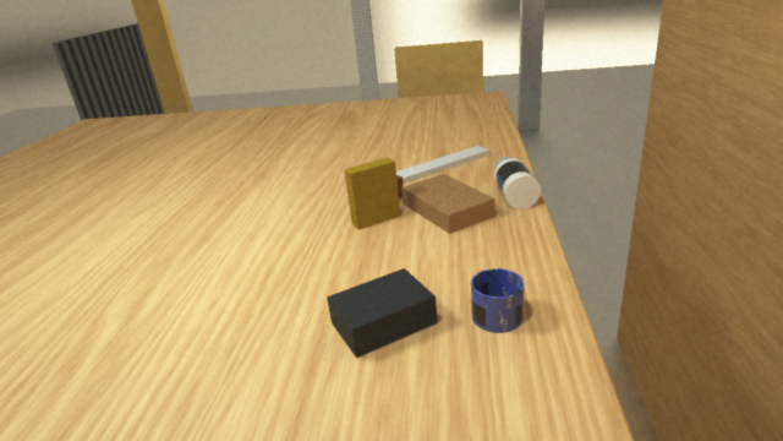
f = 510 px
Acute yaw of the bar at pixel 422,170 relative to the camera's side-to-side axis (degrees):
32 degrees
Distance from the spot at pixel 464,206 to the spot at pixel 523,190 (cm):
8 cm
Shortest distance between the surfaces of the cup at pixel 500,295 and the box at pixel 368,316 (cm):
3 cm
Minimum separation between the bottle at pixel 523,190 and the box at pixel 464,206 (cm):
2 cm
